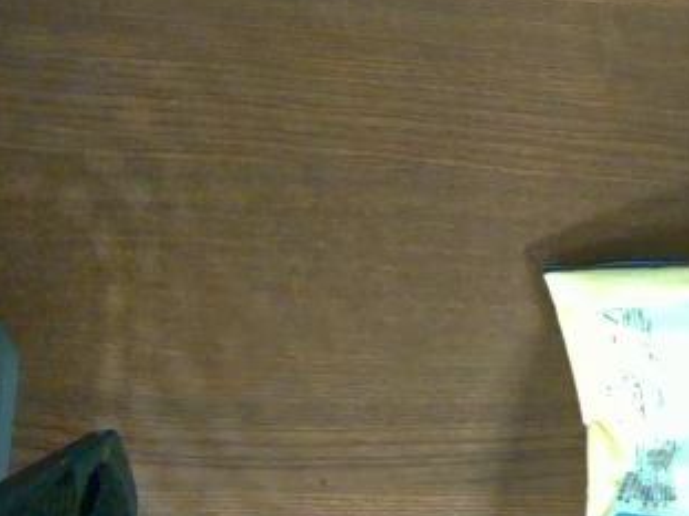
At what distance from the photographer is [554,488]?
0.389 m

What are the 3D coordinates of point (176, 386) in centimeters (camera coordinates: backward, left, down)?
(-41.0, 8.6, 6.7)

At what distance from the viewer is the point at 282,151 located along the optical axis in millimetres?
408

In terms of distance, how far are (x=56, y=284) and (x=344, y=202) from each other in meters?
0.156

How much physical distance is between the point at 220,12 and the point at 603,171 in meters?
0.233

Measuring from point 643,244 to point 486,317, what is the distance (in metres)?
0.100

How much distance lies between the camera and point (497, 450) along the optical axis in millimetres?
393

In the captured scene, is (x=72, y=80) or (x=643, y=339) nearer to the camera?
(x=643, y=339)

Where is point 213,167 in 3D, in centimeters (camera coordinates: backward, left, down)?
(-41.1, 6.9, -5.0)

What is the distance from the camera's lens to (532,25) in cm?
39.7

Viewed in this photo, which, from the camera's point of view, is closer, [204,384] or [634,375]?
[634,375]

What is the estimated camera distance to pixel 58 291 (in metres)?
0.417

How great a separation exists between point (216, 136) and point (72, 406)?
0.159 meters

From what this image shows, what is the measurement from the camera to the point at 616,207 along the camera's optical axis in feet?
1.280

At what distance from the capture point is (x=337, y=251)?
40.4cm

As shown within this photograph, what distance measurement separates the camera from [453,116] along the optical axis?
400mm

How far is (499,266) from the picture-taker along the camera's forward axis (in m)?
0.395

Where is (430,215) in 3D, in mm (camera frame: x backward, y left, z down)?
(-400, -49, -23)

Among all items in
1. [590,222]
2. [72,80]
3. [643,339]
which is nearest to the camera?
[643,339]

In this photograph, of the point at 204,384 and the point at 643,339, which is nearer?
the point at 643,339

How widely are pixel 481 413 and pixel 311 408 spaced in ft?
0.302

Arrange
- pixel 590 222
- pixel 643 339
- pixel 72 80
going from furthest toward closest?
pixel 72 80 > pixel 590 222 > pixel 643 339

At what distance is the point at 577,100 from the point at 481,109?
0.056m
